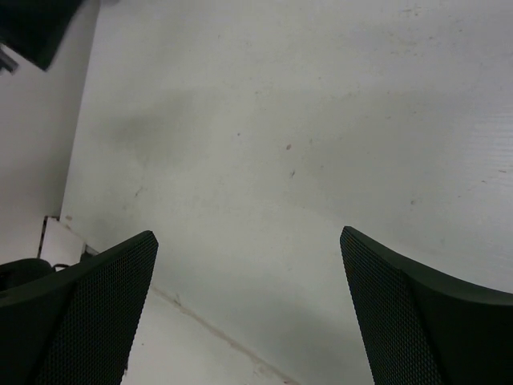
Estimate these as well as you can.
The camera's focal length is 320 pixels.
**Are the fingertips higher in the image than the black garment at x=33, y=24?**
No

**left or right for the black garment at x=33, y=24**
left

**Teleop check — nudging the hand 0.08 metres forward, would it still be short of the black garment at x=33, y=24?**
Yes

